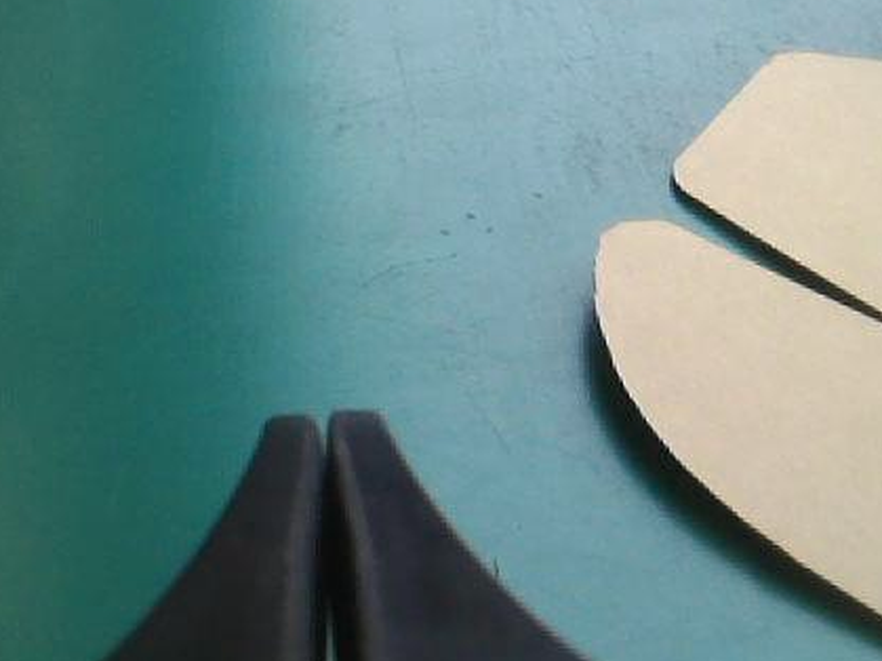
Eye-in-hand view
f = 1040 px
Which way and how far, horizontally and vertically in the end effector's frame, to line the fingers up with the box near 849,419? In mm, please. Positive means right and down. 163, 99
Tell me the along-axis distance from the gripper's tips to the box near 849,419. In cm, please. 17.5
